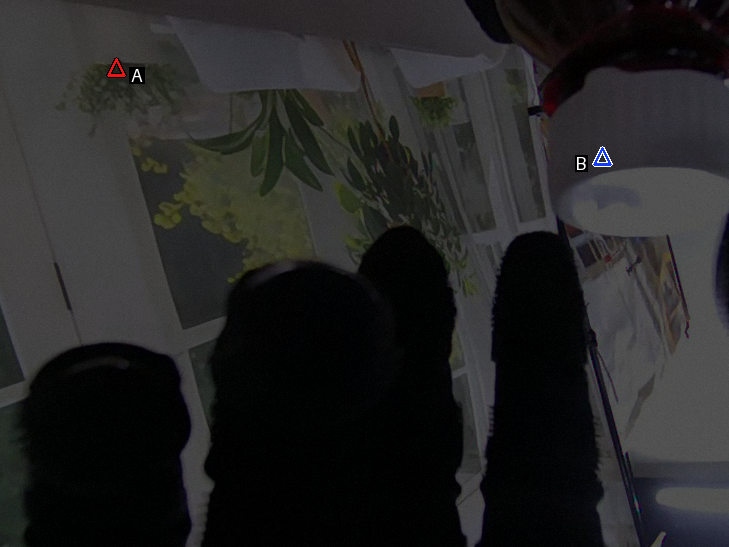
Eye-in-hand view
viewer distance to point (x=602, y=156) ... 98 mm
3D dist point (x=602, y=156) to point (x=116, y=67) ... 497 mm
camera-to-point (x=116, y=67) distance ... 495 mm
